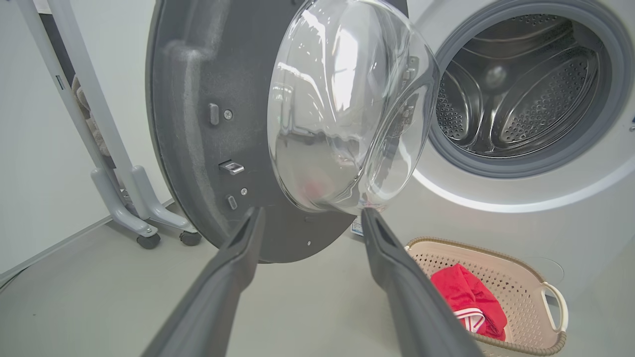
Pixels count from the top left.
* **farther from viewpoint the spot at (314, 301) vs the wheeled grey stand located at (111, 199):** The wheeled grey stand located at (111, 199).
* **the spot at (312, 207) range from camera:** 0.31 m.
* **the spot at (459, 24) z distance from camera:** 0.41 m.
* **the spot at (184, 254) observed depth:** 0.68 m.
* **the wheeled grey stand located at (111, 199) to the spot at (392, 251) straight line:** 0.95 m.
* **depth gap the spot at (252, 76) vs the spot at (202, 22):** 0.04 m.
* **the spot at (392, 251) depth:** 0.07 m.
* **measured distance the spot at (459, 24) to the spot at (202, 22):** 0.45 m.
